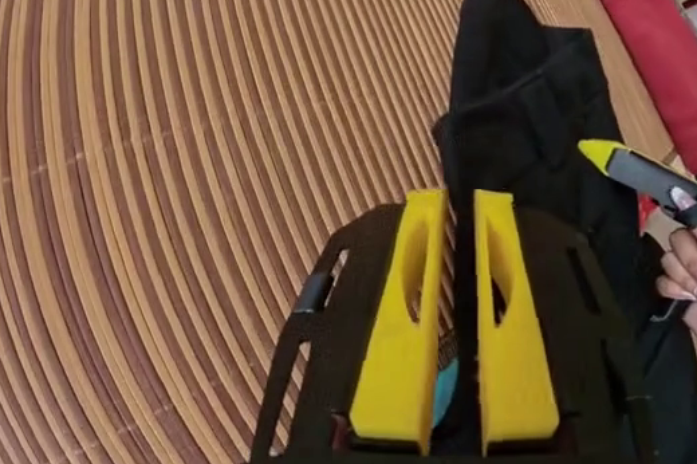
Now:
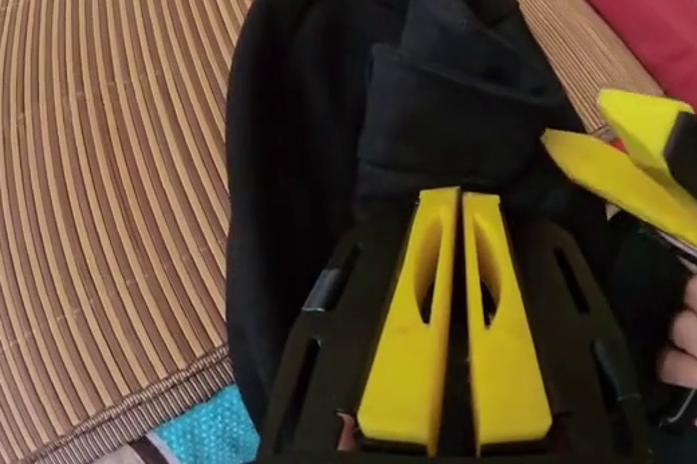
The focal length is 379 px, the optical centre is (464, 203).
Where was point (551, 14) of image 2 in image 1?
[612, 74]
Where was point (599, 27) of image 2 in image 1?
[639, 86]
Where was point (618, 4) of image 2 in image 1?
[657, 68]
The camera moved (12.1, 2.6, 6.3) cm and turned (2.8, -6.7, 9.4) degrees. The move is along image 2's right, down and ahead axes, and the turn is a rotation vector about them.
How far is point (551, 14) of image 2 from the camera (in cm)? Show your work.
In image 1: (612, 74)
Lens distortion: too large to triangulate
Depth ≈ 37.5 cm
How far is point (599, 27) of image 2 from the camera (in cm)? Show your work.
In image 1: (639, 86)
Lens distortion: too large to triangulate
Depth ≈ 43.5 cm
